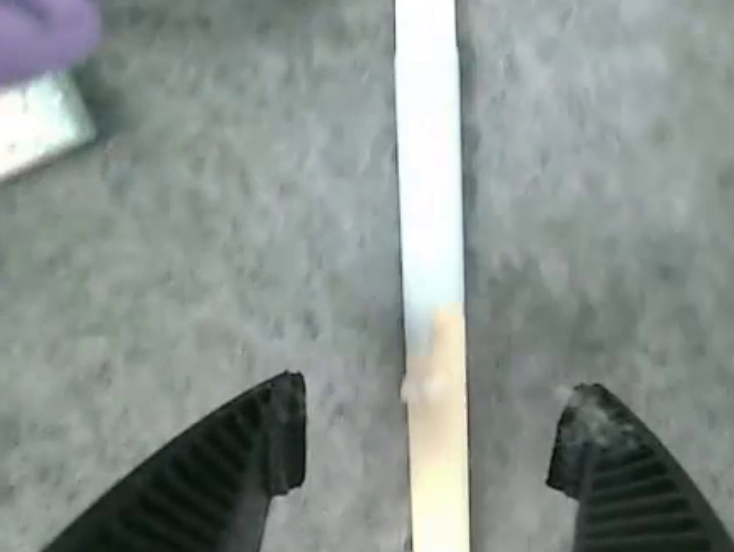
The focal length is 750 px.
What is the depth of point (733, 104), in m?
0.156
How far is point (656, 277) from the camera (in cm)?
16.0
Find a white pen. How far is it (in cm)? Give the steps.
Pixel: (428, 208)
Endpoints: (404, 319), (464, 318)
Size in pixels = √((464 - 404)² + (319 - 318)²) = 60 px
Actual size ≈ 1.2 cm
Distance from the camera = focal length × actual size / size in pixels = 750 × 1.2 / 60 = 15.0 cm
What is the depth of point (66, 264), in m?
0.150
